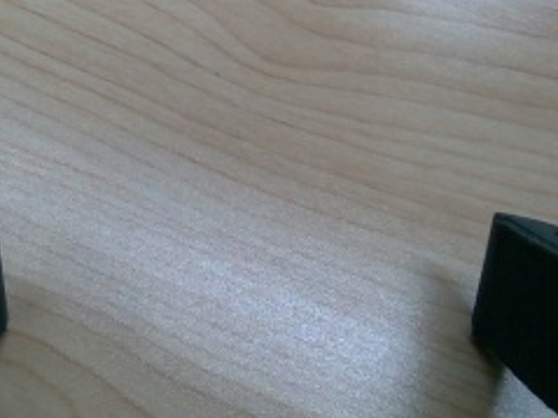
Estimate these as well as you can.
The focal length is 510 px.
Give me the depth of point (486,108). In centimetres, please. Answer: 13.4cm
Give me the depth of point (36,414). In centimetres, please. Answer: 8.7cm
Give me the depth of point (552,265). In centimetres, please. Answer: 7.8cm
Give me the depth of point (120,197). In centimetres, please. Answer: 10.8cm
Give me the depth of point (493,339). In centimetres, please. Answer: 9.7cm
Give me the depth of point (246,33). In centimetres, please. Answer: 13.4cm
